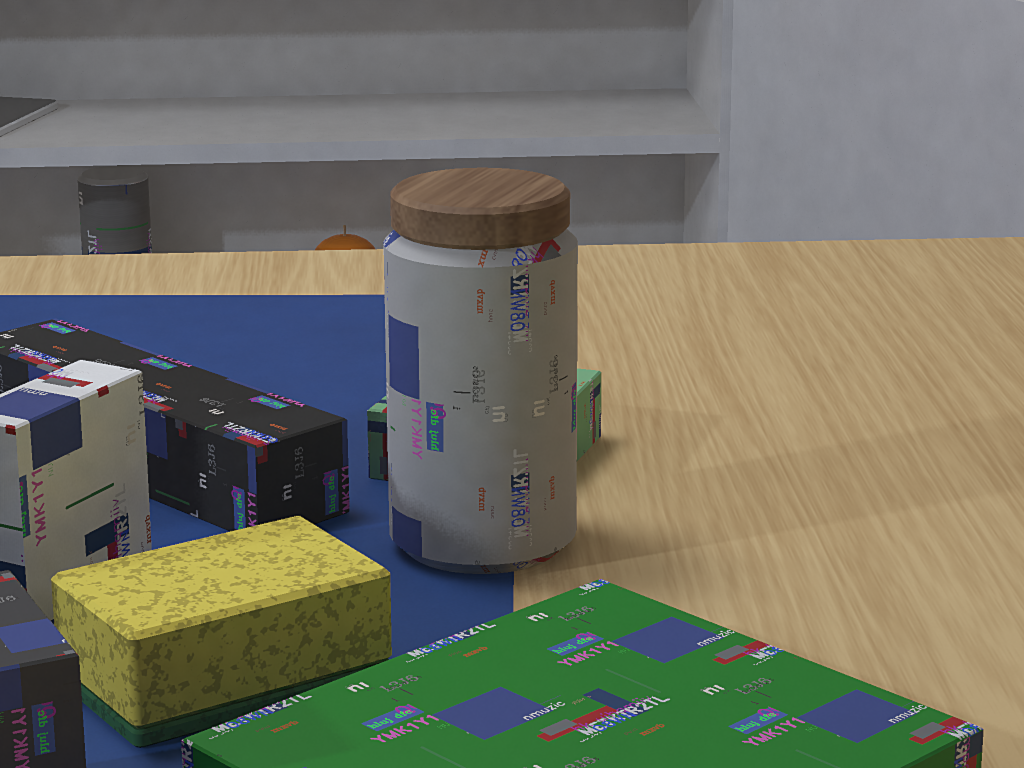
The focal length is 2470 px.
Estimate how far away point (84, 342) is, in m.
1.027
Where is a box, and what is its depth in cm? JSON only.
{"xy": [206, 432], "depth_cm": 92.4}
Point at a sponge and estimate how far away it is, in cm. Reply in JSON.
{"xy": [221, 626], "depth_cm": 76.1}
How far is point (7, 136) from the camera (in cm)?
223.1
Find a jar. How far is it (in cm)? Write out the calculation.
Position in the image: (481, 369)
Edges: (480, 168), (480, 573)
Apparent span = 573 - 168 = 405 px
Physical span ≈ 14.6 cm
Depth = focal length · physical span / apparent span = 2470 · 14.6 / 405 = 89.0 cm
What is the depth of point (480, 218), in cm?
84.4
